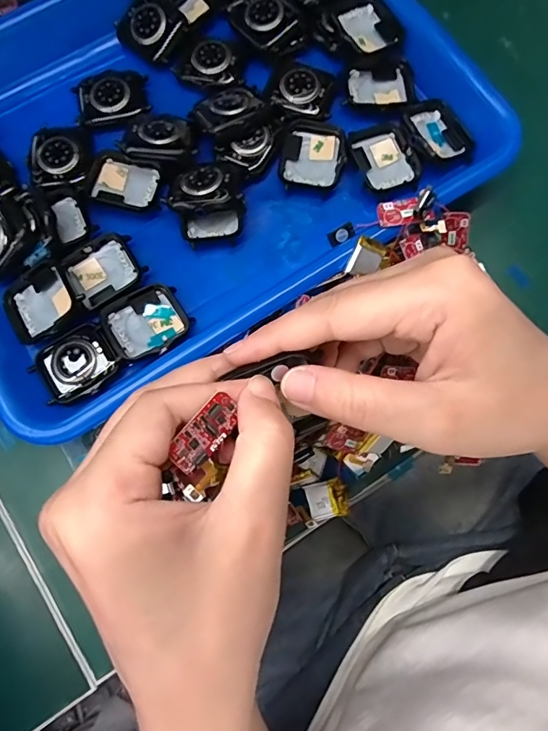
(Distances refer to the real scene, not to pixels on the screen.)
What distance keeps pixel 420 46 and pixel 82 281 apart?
0.251 meters

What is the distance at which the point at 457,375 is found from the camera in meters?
0.155

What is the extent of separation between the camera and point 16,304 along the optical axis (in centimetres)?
26.0

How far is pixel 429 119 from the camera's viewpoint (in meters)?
0.288

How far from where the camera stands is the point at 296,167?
28.1 cm

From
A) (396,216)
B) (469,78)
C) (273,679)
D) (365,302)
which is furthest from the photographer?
(273,679)

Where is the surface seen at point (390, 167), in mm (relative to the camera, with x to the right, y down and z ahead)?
(72, -122, 283)

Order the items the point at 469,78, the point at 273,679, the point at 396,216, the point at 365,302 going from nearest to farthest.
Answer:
1. the point at 365,302
2. the point at 396,216
3. the point at 469,78
4. the point at 273,679

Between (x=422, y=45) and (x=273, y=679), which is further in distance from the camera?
(x=273, y=679)

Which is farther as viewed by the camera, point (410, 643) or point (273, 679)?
point (273, 679)

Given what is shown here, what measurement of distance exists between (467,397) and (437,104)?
0.224 m

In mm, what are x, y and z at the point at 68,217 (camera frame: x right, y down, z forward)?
(-122, -88, 272)

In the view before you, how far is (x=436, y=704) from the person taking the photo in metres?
0.220

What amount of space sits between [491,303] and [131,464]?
0.123m

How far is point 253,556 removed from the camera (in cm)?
13.3

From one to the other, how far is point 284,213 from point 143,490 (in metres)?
0.197

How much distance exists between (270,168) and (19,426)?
0.199m

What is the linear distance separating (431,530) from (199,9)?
429mm

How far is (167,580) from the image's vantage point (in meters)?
0.127

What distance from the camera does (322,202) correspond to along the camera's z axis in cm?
27.8

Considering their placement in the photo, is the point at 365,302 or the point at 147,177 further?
the point at 147,177

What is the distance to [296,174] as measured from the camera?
0.279 m

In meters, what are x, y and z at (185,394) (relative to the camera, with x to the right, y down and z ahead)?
(-0.029, 0.010, 0.152)
